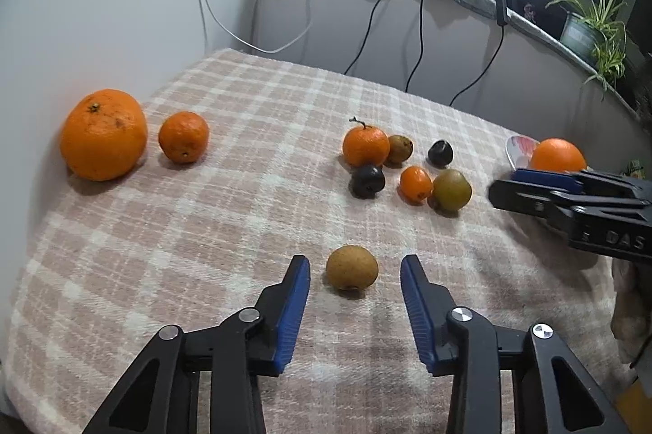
Query: Seen from the reverse side of a transparent slide of this photo, which side of the large orange at (x=555, y=155) is the round brown fruit at (x=352, y=267) on: right or left?
Result: right
Query: To avoid crossing, the arm entering from the image's right edge should take which object, the round brown fruit at (x=352, y=267) or the large orange at (x=555, y=155)?
Result: the large orange
Query: Turn the image upside down: which of the large orange at (x=555, y=155) or the round brown fruit at (x=352, y=267) would now appear higher?
Result: the round brown fruit
Query: If the photo is trimmed a little at a time from the bottom, which of the large orange at (x=555, y=155) or the round brown fruit at (x=352, y=267) gets cut off first?
Result: the round brown fruit
